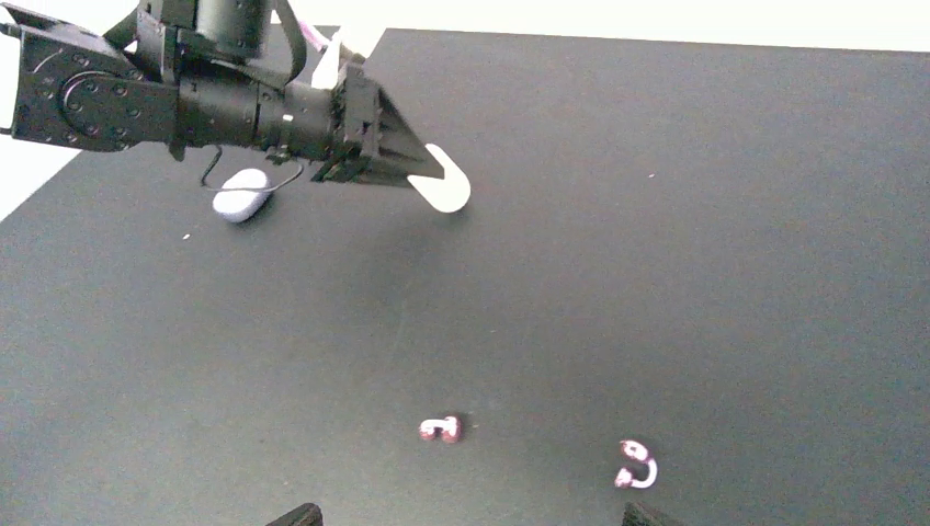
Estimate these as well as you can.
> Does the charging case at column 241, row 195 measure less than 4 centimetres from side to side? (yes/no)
No
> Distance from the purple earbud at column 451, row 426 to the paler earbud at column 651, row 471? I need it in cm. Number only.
12.7
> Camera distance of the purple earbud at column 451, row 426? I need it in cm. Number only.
31.8
